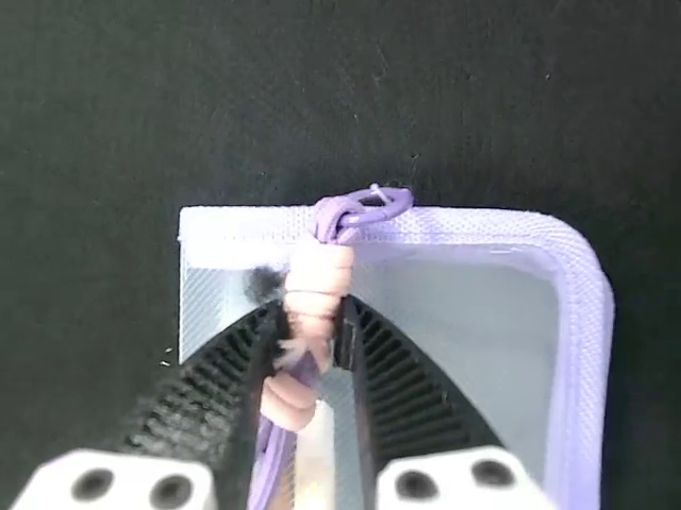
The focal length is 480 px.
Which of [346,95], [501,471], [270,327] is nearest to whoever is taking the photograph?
[501,471]

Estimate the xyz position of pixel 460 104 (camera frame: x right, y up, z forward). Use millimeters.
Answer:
(41, 47, 156)

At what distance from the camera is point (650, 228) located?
140mm

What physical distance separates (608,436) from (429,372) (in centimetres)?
7.6

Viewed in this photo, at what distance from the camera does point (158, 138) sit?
19.0 cm

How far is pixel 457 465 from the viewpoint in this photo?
79mm

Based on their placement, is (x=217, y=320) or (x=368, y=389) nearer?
(x=368, y=389)

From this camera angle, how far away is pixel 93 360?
19.7cm

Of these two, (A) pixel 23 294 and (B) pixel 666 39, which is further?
(A) pixel 23 294

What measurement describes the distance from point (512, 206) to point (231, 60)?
114 millimetres

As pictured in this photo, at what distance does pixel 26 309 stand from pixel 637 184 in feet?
0.773

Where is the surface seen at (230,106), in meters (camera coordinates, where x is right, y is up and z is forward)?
(-0.039, 0.054, 0.180)

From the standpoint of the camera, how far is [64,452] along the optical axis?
20.0 centimetres

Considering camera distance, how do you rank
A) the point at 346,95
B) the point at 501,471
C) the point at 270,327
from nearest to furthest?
the point at 501,471, the point at 270,327, the point at 346,95

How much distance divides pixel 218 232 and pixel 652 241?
0.443 feet

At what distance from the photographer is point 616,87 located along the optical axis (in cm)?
14.3

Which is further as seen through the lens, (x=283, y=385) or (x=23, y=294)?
(x=23, y=294)

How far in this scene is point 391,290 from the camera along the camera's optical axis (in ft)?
0.513

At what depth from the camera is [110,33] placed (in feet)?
0.647

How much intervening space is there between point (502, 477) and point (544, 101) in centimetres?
11.5

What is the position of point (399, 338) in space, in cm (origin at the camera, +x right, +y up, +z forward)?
(1.6, -2.1, 11.6)

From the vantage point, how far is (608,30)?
0.144 meters

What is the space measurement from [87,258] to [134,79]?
0.075 metres
